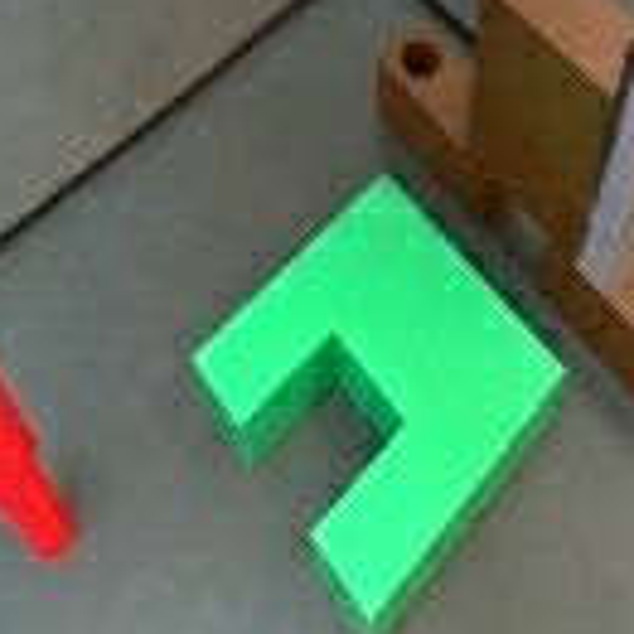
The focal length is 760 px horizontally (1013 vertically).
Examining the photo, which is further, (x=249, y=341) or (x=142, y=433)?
(x=142, y=433)

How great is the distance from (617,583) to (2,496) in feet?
0.696

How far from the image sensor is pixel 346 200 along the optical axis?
354 mm

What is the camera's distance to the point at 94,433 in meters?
0.317

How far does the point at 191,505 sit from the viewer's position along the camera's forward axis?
11.87 inches

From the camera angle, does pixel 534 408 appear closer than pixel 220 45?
Yes

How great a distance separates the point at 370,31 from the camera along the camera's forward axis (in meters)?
0.398

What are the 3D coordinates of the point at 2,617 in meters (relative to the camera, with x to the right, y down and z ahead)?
(-0.112, 0.080, 0.291)

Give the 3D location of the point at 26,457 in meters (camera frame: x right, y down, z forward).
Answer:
(-0.092, 0.033, 0.255)

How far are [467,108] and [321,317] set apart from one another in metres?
0.103

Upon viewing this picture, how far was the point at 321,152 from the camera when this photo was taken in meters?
0.366

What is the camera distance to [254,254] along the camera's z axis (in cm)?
34.6

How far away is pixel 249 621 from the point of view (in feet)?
0.926

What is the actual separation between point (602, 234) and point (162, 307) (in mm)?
241

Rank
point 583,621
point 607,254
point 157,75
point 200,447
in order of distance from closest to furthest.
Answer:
point 607,254 < point 583,621 < point 200,447 < point 157,75

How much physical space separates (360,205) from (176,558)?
0.410 feet

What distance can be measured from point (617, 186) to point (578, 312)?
0.650ft

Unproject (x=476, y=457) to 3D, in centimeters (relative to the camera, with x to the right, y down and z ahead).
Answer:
(5.6, 3.7, 26.8)

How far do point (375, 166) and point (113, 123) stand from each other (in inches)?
4.93

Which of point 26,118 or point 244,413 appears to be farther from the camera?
point 26,118

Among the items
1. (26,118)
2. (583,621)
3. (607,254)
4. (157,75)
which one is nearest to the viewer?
(607,254)

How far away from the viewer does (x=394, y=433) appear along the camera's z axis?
11.41 inches

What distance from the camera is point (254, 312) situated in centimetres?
29.9
